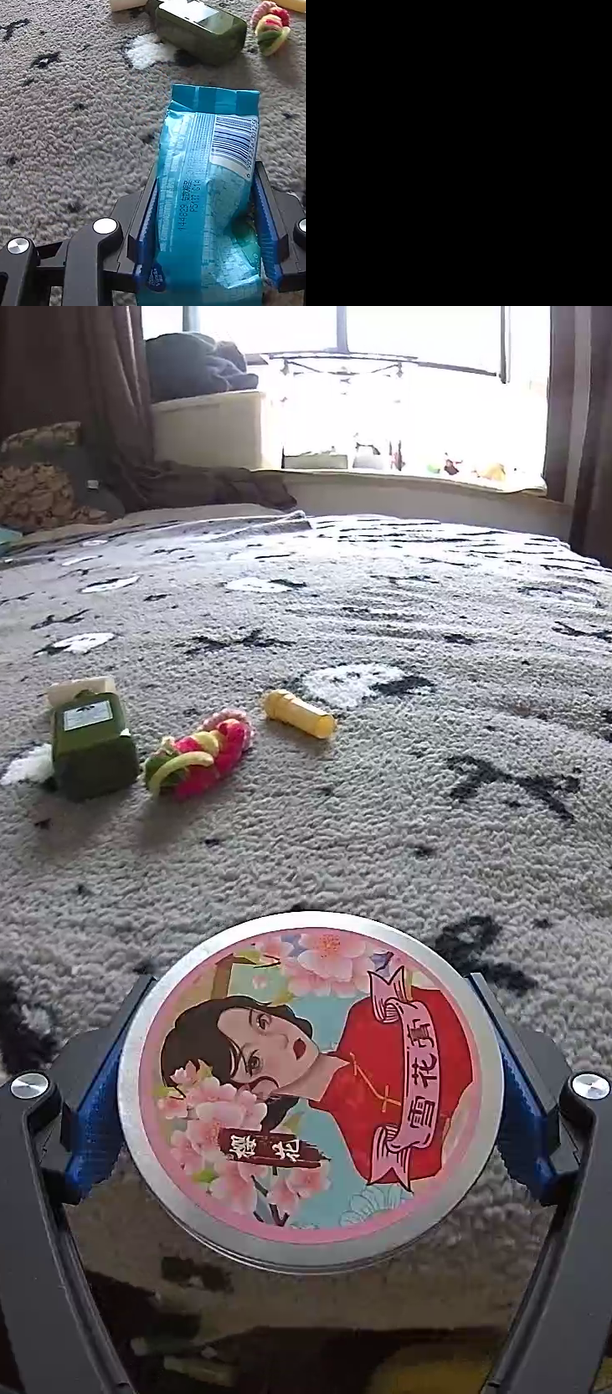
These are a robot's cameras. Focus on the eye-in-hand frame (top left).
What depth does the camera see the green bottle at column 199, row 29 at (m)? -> About 0.225 m
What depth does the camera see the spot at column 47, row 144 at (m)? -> About 0.209 m
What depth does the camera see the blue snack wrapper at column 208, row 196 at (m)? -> About 0.096 m
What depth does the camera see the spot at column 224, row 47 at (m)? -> About 0.224 m
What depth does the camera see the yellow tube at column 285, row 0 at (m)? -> About 0.281 m
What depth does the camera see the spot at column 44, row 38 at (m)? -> About 0.284 m
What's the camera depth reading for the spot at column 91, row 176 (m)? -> About 0.194 m
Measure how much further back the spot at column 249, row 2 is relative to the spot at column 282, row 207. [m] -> About 0.208 m
